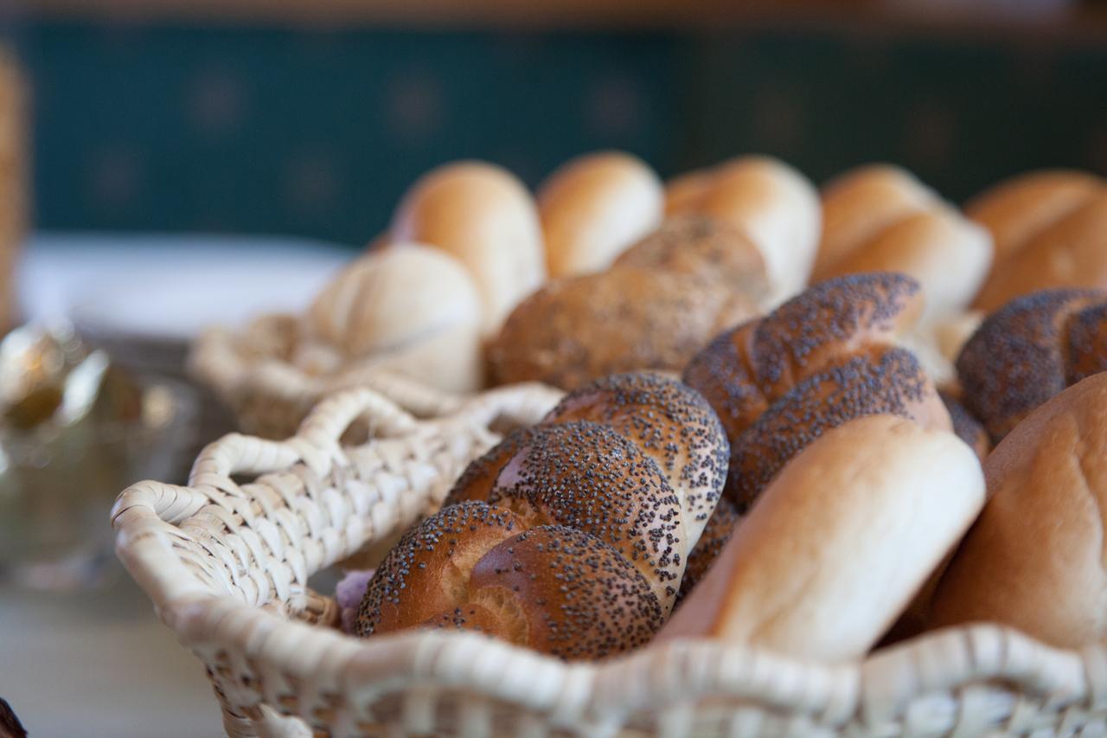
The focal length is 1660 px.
Who is nearer to the camera, the crusty bread roll at (839, 542) or the dark seeded roll at (597, 497)? The crusty bread roll
In the actual world, the crusty bread roll at (839, 542) is how far from the dark seeded roll at (597, 497) (metres)? Approximately 0.104 metres
